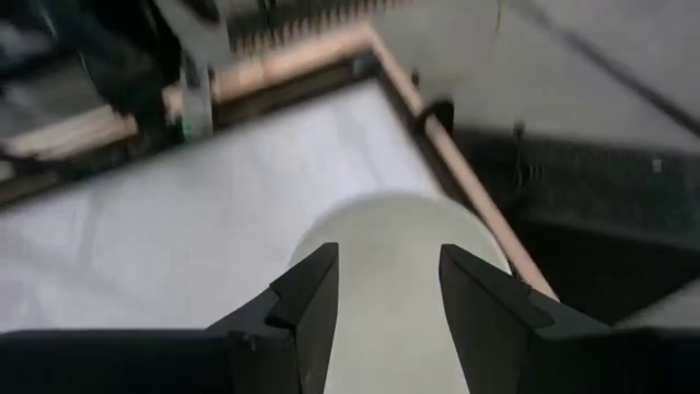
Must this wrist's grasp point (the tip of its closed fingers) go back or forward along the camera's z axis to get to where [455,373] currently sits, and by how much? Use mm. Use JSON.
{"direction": "forward", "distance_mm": 146}

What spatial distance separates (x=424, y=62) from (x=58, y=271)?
1758 mm

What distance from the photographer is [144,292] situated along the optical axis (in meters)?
0.449

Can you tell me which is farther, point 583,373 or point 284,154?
point 284,154

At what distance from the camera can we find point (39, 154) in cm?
60.3

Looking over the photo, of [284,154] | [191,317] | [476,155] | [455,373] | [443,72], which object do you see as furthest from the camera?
[443,72]

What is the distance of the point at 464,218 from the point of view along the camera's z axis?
0.903 feet

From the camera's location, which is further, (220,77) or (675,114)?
(675,114)

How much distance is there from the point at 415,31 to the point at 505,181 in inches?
61.08

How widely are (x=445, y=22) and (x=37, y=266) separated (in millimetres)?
2106

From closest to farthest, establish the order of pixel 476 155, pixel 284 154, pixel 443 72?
pixel 284 154 → pixel 476 155 → pixel 443 72

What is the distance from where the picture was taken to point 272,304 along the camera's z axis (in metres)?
0.067

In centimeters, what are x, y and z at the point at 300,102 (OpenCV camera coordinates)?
(-9.5, -16.8, 61.3)

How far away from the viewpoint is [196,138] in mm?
597

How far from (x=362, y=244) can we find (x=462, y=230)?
0.262 feet

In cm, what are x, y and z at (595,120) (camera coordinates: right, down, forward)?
(102.8, -33.6, 149.8)

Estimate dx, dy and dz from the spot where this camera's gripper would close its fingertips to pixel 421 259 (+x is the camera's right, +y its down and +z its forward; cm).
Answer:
(4.5, 3.2, 18.8)

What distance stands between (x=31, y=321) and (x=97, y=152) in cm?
27.8

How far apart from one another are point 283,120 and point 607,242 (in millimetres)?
658

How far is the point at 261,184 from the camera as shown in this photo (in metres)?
0.524

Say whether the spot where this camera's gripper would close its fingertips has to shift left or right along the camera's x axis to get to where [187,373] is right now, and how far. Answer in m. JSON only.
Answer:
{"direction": "left", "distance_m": 0.027}

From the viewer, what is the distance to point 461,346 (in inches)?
3.43

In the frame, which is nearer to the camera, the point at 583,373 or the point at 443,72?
the point at 583,373

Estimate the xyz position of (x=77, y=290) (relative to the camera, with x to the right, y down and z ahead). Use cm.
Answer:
(-36.8, 12.0, 46.4)

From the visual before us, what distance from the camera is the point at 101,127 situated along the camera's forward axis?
627 mm

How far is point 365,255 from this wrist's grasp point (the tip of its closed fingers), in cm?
18.7

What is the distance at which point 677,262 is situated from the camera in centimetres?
66.8
